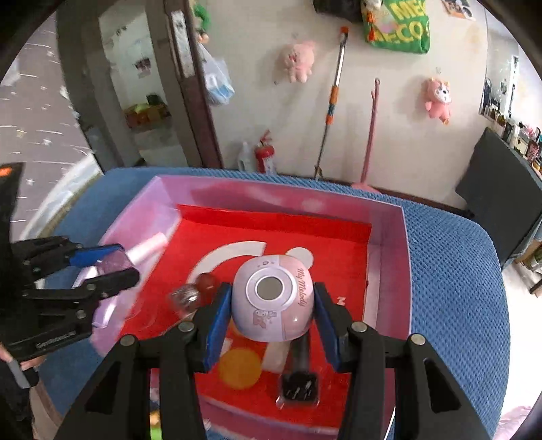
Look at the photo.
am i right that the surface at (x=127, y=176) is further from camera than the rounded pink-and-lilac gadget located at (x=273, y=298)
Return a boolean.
True
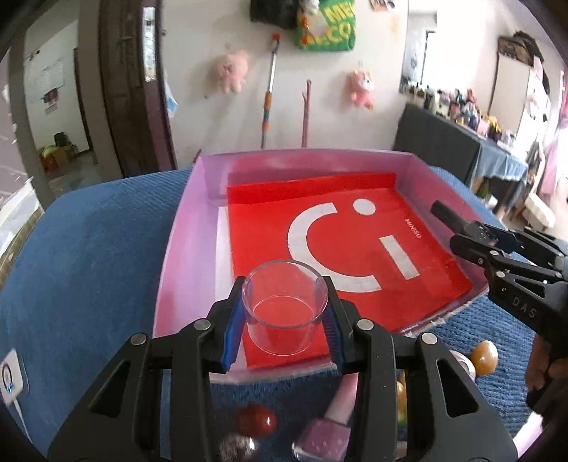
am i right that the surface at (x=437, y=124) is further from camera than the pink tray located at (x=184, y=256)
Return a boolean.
True
